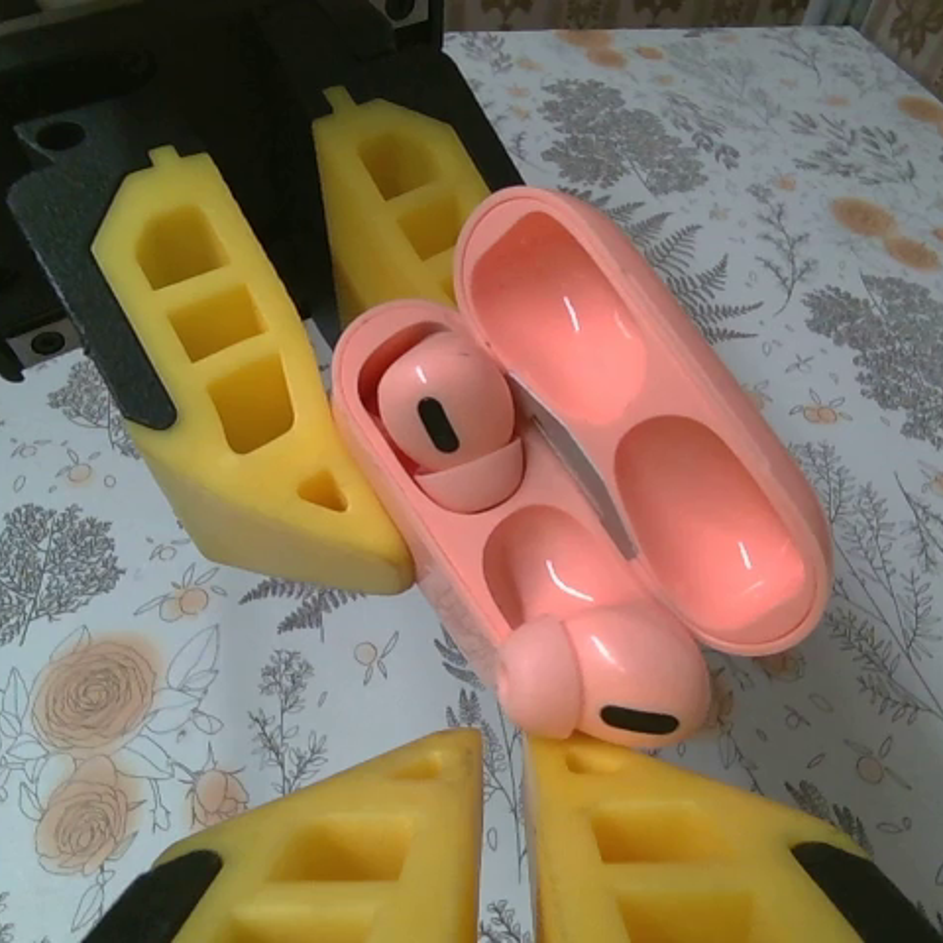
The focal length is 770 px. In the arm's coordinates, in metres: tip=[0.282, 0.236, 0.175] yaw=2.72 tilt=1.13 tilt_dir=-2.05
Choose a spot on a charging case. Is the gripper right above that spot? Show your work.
Charging case: pixel (647, 334)
Where the gripper would land: (504, 763)
Offset right in the image ≈ 0.010 m
Offset up in the image ≈ 0.031 m
Image right, in the arm's axes = (cos(yaw), sin(yaw)) = (cos(2.72), sin(2.72)) = (-0.912, 0.409)
Image up, in the arm's axes = (-sin(yaw), cos(yaw)) = (-0.409, -0.912)
Move = offset right × image right + offset up × image up = 0.010 × (-0.912, 0.409) + 0.031 × (-0.409, -0.912) = (-0.022, -0.024) m
New position = tip + move = (0.282, 0.236) + (-0.022, -0.024) = (0.260, 0.212) m
Length of the move = √((-0.022)² + (-0.024)²) = 0.033 m
Lined up (within 0.02 m)? 0.033 ≥ 0.02, so no
